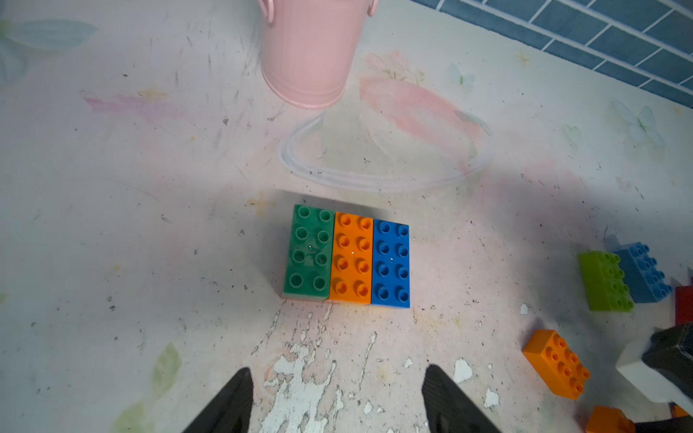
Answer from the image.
Query: Suppose the orange brick at <549, 355> gets packed so it sits right over the blue brick at <391, 233>. In the photo, does the orange brick at <549, 355> move right or left?
A) left
B) right
Result: A
Query: Which direction, right or left, should a viewer glance to move from the green brick at <309, 262> over to the orange brick at <549, 355> in this picture?
A) right
B) left
Result: A
